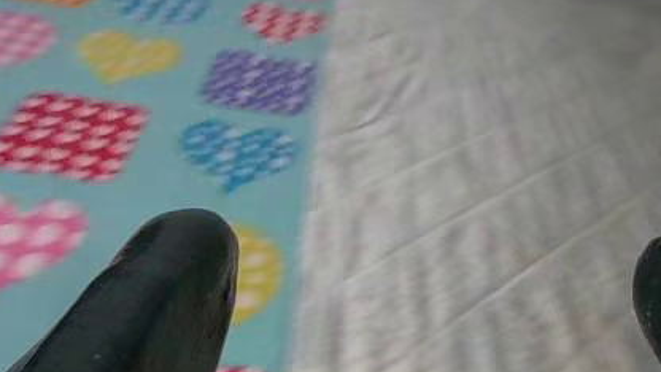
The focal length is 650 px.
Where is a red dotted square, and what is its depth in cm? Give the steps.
Position in the image: (81, 139)
Edge pixels: (1, 127), (133, 146)
Apparent size = sqrt((133 - 1)^2 + (146 - 127)^2) = 133 px
Real size ≈ 13.5 cm
Distance = focal length * real size / apparent size = 650 * 13.5 / 133 = 66.0 cm
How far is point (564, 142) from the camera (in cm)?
87.4
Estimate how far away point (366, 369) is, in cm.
53.0
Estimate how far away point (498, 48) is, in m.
1.071
